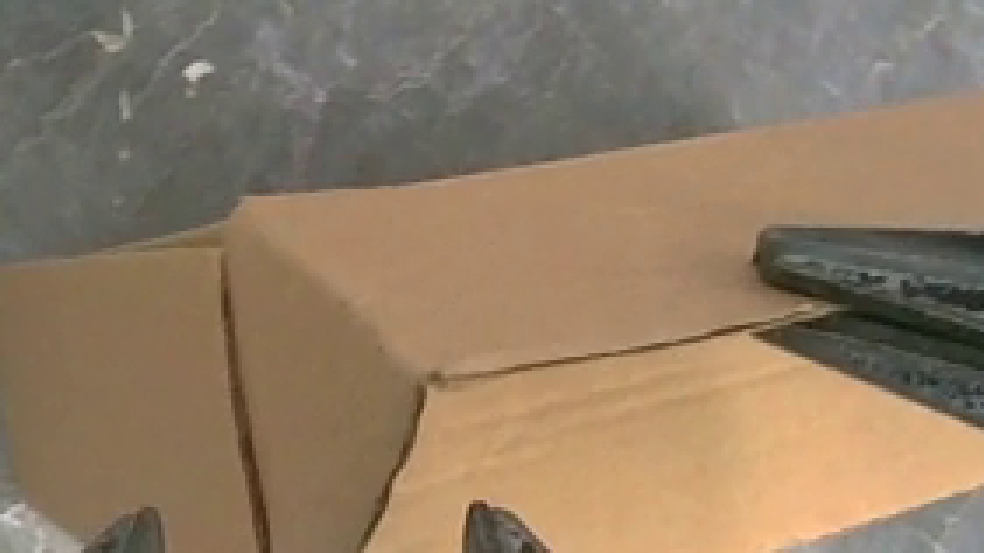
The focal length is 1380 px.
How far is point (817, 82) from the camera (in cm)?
46.7
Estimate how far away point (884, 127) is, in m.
0.230
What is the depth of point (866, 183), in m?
0.205
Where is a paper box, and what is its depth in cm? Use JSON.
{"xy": [313, 376], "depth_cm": 17.3}
